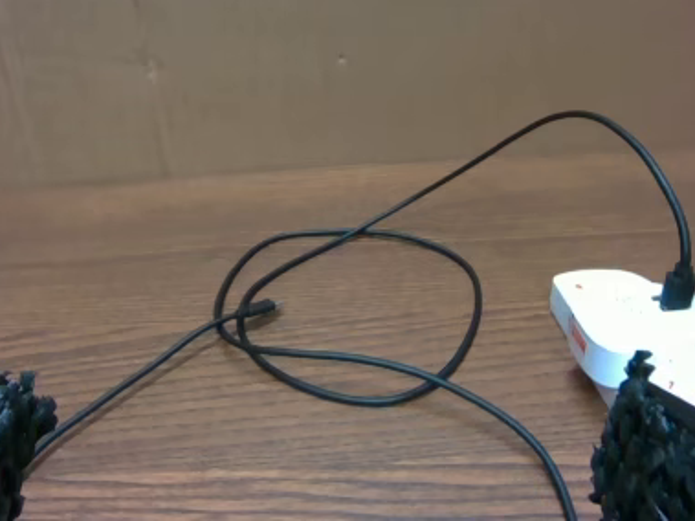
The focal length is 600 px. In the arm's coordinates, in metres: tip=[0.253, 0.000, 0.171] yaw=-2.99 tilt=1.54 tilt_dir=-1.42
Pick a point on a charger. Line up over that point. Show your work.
Charger: pixel (677, 327)
Going straight down, the gripper lands: below the image
Offset right in the image ≈ 0.164 m
Offset up in the image ≈ 0.160 m
Image right, in the arm's axes = (cos(yaw), sin(yaw)) = (cos(-2.99), sin(-2.99)) = (-0.989, -0.151)
Image up, in the arm's axes = (-sin(yaw), cos(yaw)) = (0.151, -0.989)
Move = offset right · image right + offset up · image up = 0.164 · (-0.989, -0.151) + 0.160 · (0.151, -0.989) = (-0.138, -0.183) m
New position = tip + move = (0.253, 0.000) + (-0.138, -0.183) = (0.115, -0.183) m
Distance to move = √((-0.138)² + (-0.183)²) = 0.229 m
Lined up to begin with (within 0.02 m)? 0.229 ≥ 0.02, so no
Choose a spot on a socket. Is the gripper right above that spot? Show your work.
Socket: pixel (639, 327)
Going straight down, the gripper lands: below the image
Offset right in the image ≈ 0.148 m
Offset up in the image ≈ 0.165 m
Image right, in the arm's axes = (cos(yaw), sin(yaw)) = (cos(-2.99), sin(-2.99)) = (-0.989, -0.151)
Image up, in the arm's axes = (-sin(yaw), cos(yaw)) = (0.151, -0.989)
Move = offset right · image right + offset up · image up = 0.148 · (-0.989, -0.151) + 0.165 · (0.151, -0.989) = (-0.121, -0.186) m
New position = tip + move = (0.253, 0.000) + (-0.121, -0.186) = (0.132, -0.186) m
Distance to move = √((-0.121)² + (-0.186)²) = 0.222 m
Lined up (within 0.02 m)? 0.222 ≥ 0.02, so no
